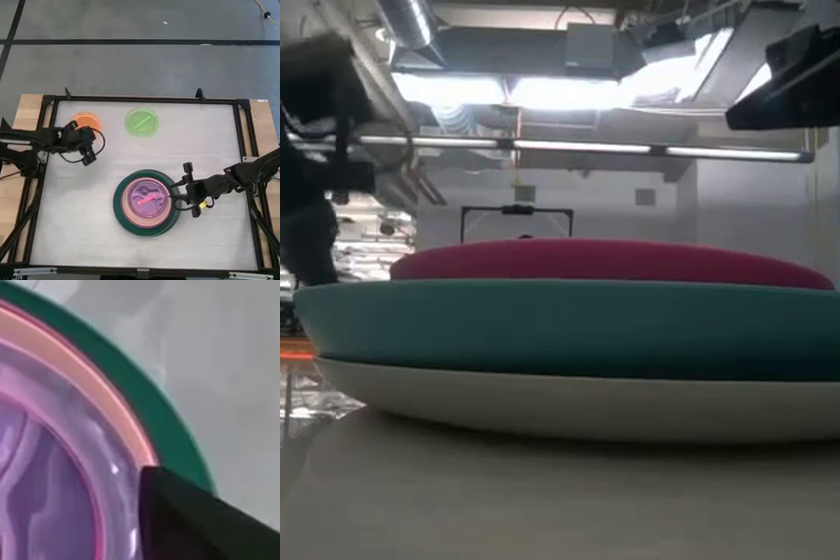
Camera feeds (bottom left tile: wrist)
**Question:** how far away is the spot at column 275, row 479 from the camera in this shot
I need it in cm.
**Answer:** 37.6 centimetres

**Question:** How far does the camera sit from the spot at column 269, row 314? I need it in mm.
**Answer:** 505 millimetres

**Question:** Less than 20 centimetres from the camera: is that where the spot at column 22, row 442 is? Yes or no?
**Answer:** no

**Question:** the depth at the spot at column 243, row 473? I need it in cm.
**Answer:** 36.7 centimetres

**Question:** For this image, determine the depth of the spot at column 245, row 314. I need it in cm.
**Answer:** 48.9 centimetres

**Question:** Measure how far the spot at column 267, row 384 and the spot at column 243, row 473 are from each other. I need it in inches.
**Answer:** 3.7 inches

